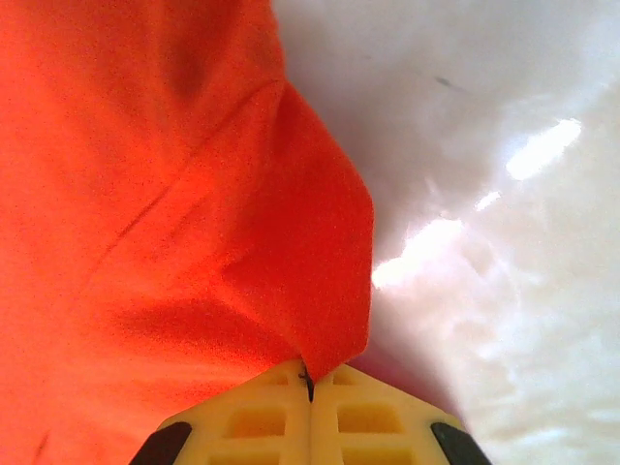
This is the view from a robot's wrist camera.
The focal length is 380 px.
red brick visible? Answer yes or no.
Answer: No
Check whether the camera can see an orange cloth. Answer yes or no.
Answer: Yes
